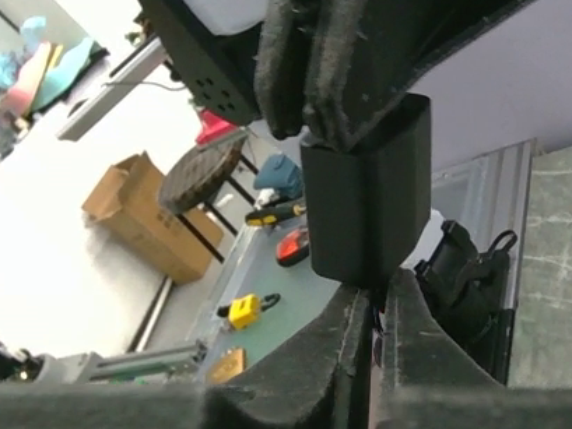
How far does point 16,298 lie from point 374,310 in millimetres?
2812

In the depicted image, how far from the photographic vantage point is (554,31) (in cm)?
66.8

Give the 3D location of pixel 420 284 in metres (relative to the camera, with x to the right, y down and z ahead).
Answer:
(0.122, 0.064, 0.542)

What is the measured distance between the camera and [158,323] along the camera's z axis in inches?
120.18

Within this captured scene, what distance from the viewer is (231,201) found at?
273.1 centimetres

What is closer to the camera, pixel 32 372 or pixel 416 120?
pixel 416 120

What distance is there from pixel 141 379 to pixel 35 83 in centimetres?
245.2

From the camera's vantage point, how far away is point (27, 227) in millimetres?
2803

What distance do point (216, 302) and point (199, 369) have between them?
0.14 metres

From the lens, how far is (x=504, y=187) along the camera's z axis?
2.500 feet

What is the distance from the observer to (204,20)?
40.6 centimetres

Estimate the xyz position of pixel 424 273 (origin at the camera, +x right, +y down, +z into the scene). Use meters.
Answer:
(0.125, 0.053, 0.539)

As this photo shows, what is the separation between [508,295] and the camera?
2.103ft

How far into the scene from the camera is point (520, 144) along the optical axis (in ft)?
2.62

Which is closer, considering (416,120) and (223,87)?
(416,120)

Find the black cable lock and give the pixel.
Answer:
(367, 206)

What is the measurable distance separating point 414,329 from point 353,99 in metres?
0.04

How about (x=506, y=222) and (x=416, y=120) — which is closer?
(x=416, y=120)
